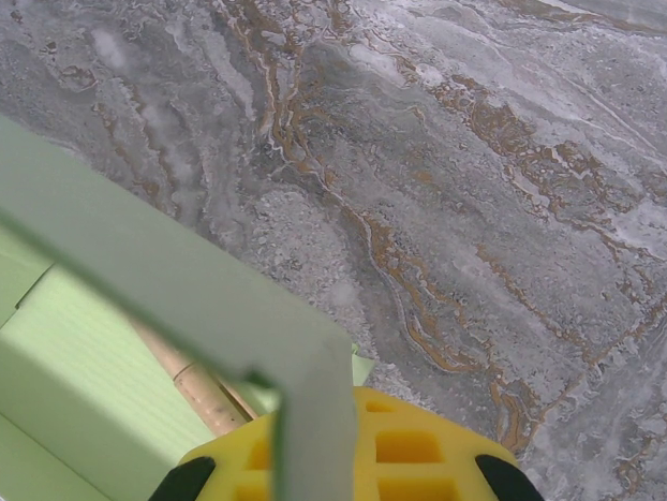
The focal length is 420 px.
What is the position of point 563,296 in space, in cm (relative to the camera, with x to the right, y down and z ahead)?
(11.0, 2.2, 19.7)

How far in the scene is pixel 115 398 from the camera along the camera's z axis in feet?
0.59

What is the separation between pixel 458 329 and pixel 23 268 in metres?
0.20

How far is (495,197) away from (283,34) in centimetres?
15.5

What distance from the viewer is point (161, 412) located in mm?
177

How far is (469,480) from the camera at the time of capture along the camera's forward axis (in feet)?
0.19

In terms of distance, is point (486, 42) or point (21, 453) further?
point (486, 42)

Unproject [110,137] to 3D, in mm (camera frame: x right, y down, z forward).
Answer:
(-121, -61, 227)

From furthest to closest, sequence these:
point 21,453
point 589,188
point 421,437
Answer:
point 589,188, point 21,453, point 421,437

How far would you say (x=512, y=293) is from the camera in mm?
197

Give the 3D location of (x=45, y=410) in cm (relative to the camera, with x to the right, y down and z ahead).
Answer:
(-12.2, 6.8, 17.7)

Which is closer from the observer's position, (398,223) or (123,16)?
(398,223)

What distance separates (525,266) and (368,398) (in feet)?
0.48

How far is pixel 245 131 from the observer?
0.23 meters

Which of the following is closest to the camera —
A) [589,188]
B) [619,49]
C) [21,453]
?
[21,453]

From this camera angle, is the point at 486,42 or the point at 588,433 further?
the point at 486,42

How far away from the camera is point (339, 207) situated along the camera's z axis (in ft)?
0.70

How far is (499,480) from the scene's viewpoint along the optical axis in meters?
0.06

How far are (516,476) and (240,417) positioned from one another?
13.7 cm

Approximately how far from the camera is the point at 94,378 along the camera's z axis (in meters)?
0.18

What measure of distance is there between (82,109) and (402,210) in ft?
0.61

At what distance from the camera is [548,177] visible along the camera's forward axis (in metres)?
0.22

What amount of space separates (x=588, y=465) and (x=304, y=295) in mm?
143
